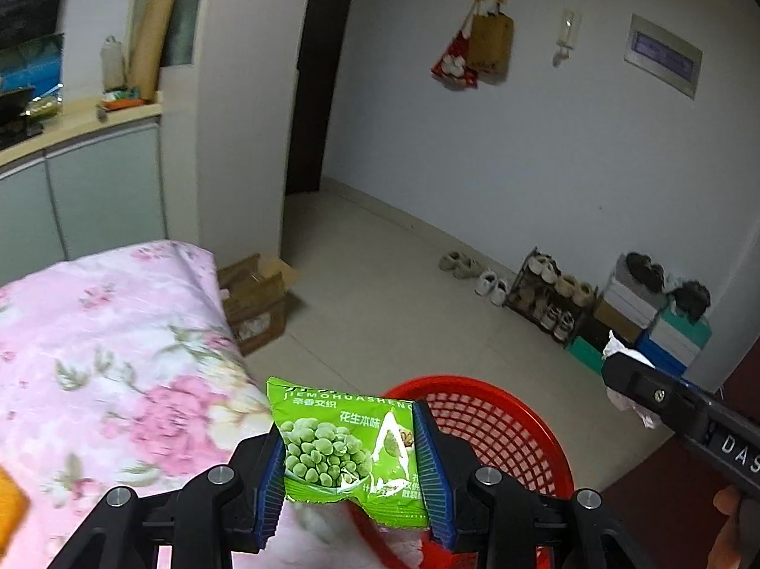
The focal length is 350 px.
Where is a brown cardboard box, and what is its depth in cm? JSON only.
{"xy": [259, 284], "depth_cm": 104.9}
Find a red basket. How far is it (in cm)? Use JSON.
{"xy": [506, 433], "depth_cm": 31.8}
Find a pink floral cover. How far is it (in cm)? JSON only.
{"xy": [99, 373], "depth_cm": 23.0}
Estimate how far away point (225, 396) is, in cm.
24.3
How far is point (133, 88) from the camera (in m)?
0.78
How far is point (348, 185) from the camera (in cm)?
228.5
